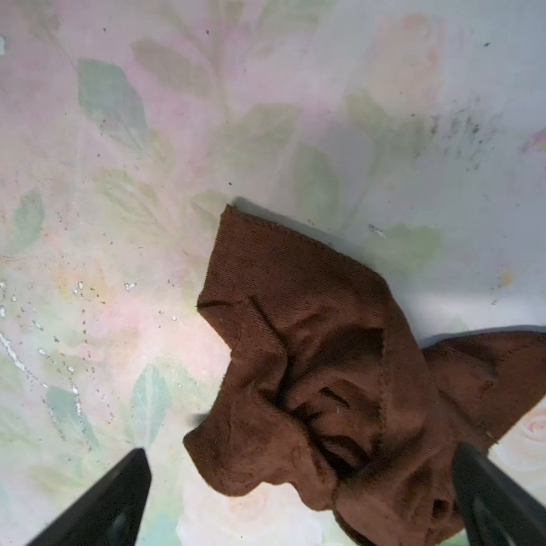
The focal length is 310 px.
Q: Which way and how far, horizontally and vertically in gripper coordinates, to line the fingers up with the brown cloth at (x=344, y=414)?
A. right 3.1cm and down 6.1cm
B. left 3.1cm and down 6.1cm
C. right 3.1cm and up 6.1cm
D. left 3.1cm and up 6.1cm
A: A. right 3.1cm and down 6.1cm
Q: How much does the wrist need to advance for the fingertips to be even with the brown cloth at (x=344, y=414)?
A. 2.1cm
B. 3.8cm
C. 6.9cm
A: C. 6.9cm
